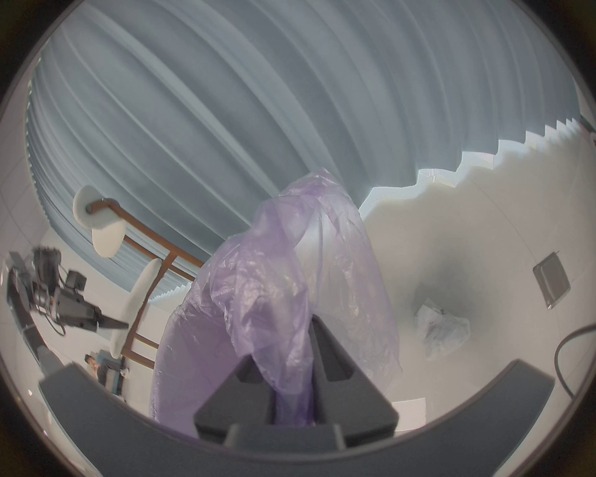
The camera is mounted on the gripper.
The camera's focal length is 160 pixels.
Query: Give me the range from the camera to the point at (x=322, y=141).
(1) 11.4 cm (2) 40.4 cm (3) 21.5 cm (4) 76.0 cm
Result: 2
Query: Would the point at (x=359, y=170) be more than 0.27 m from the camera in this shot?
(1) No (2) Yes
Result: 2
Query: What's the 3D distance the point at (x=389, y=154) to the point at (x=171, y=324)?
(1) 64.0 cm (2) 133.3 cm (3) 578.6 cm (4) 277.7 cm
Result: 1
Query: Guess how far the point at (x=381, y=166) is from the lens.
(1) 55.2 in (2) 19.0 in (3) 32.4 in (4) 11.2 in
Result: 2
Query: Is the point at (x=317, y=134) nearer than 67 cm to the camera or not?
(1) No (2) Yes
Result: 2
